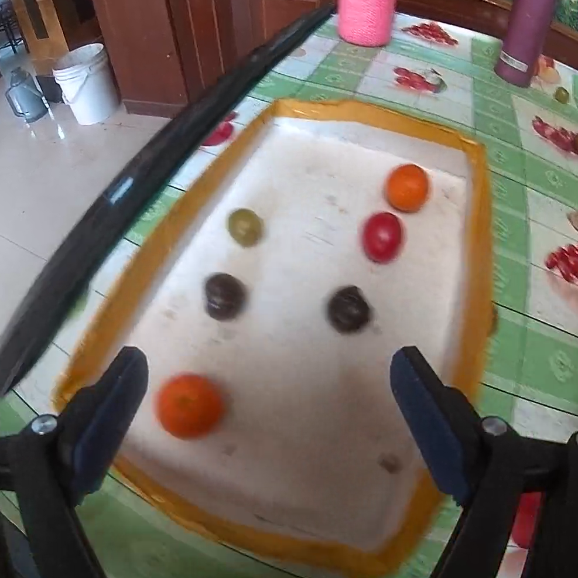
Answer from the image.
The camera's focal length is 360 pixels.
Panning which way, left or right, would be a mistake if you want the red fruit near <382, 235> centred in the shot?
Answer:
left
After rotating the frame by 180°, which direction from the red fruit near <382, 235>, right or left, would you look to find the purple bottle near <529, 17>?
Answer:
left
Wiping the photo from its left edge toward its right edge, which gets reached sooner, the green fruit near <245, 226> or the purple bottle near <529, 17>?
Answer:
the green fruit
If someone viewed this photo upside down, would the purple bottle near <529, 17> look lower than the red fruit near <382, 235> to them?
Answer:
yes
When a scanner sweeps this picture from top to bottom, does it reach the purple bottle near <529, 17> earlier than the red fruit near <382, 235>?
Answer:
yes
